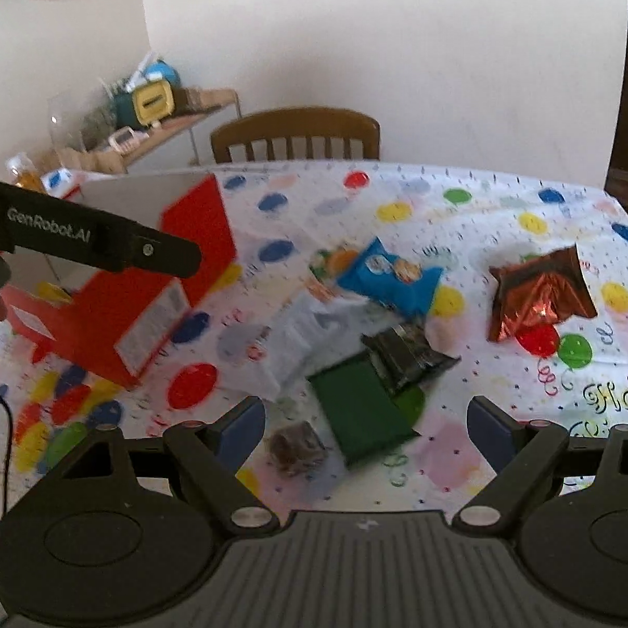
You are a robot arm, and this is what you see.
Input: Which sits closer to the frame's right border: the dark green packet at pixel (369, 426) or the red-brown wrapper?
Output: the red-brown wrapper
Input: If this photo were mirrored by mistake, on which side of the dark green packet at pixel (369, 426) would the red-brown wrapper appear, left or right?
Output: left
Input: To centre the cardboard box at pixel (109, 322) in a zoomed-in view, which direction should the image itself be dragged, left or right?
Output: right
